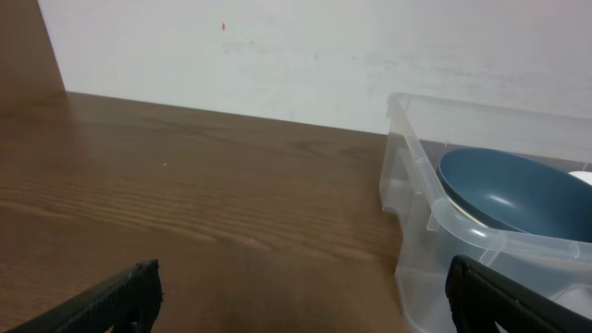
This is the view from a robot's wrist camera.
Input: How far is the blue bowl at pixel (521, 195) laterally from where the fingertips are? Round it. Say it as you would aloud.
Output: Right twenty-seven centimetres
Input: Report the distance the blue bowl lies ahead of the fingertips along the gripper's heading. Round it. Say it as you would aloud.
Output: Twenty-three centimetres
